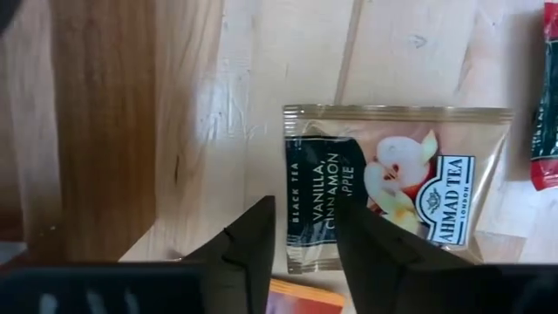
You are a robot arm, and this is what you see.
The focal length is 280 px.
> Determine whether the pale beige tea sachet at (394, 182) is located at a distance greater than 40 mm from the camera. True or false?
True
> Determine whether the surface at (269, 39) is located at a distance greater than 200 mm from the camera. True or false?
False
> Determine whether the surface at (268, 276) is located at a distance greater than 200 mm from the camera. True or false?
False
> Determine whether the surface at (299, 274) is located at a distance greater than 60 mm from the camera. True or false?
True
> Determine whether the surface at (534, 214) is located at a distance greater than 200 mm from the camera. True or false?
False
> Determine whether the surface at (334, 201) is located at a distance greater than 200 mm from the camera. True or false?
False
